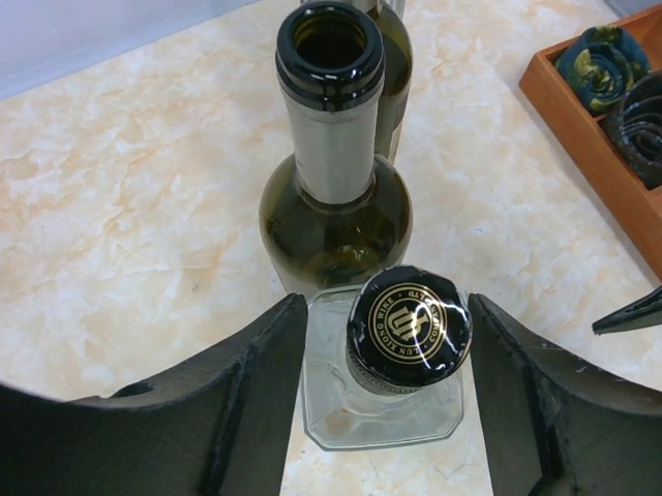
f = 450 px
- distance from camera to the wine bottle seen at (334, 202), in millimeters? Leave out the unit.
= 171
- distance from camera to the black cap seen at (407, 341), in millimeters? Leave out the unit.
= 99
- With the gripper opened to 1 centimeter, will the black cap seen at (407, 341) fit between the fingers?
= No.
